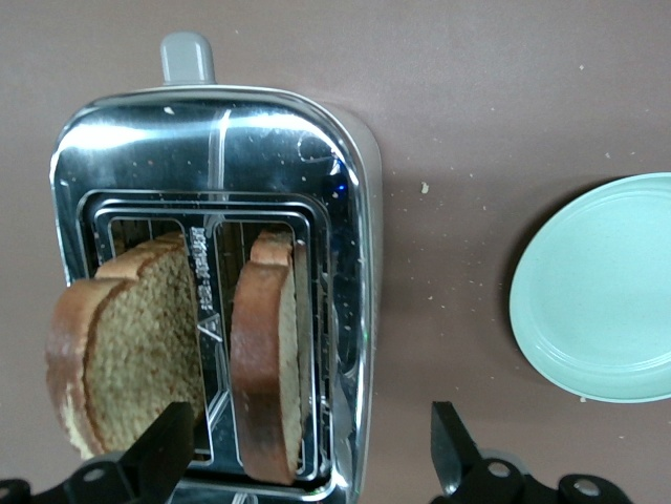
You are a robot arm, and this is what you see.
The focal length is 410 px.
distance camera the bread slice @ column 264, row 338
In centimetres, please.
15.2 cm.
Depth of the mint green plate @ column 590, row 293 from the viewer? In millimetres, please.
343 mm.
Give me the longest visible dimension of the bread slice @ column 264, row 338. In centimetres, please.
10.5 cm.
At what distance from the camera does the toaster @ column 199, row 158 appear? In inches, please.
6.7 in.
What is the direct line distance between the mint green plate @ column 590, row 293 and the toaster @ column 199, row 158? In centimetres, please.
33.1 cm.
